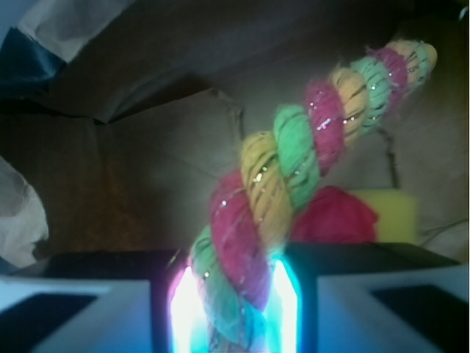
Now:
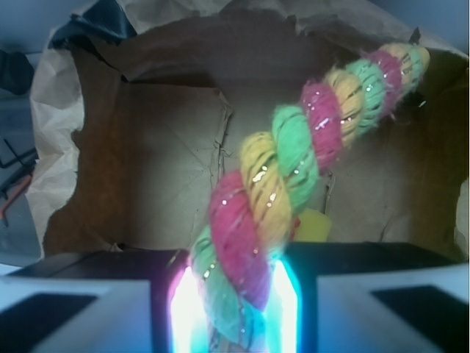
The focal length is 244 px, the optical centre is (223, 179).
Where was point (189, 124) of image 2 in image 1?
[195, 143]
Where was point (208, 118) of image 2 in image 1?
[215, 126]
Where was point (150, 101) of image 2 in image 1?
[141, 133]
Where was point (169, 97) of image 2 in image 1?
[160, 120]
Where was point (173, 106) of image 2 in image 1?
[169, 129]
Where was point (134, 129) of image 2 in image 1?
[136, 173]
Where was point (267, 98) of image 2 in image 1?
[278, 73]
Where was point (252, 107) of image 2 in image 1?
[263, 91]
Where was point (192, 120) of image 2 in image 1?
[197, 137]
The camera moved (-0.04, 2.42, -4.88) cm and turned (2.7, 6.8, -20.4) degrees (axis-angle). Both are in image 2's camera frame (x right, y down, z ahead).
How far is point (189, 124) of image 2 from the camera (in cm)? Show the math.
In image 1: (195, 143)
Lens distortion: small
Without the rotation = (195, 143) rotated by (-2.7, -6.8, 20.4) degrees = (179, 141)
Shift in y = 141 − 124 = 17 px
Pixels from centre = 141 − 179 = -38 px
Depth = (focal length × move down − pixels from centre × move ahead) ÷ shift = (244 × 2.42 − (-38) × (-4.88)) ÷ 17 = (590.48 − 185.44) ÷ 17 = 405.04 ÷ 17 = 23.8 cm
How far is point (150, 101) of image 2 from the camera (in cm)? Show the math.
In image 1: (141, 133)
Lens distortion: small
Without the rotation = (141, 133) rotated by (-2.7, -6.8, 20.4) degrees = (129, 111)
Shift in x = 129 − 150 = -21 px
Pixels from centre = 129 − 223 = -94 px
Depth = (focal length × move right − pixels from centre × move ahead) ÷ shift = (244 × (-0.04) − (-94) × (-4.88)) ÷ (-21) = (-9.76 − 458.72) ÷ (-21) = -468.48 ÷ (-21) = 22.3 cm
